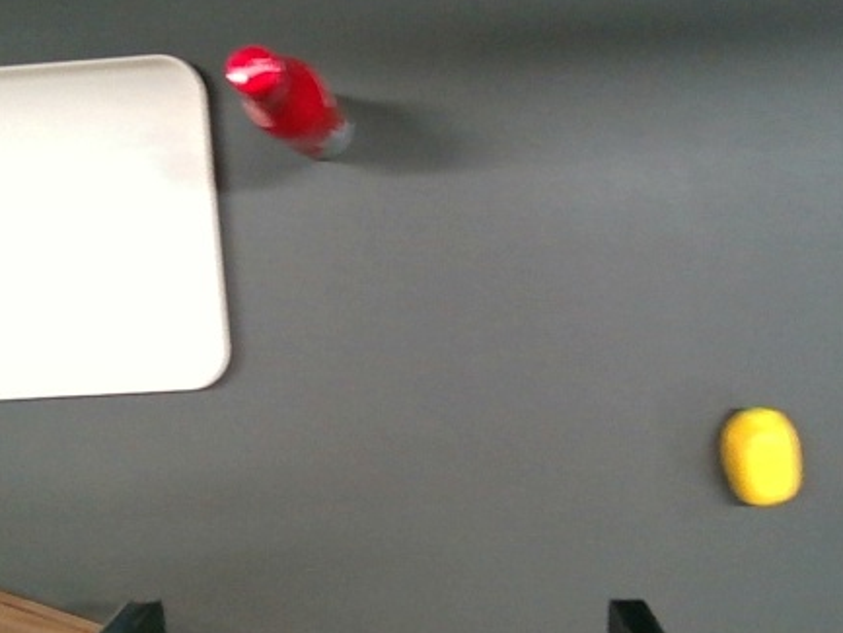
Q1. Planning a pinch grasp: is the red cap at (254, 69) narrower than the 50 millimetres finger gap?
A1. Yes

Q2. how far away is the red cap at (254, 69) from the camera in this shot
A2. Approximately 413 millimetres

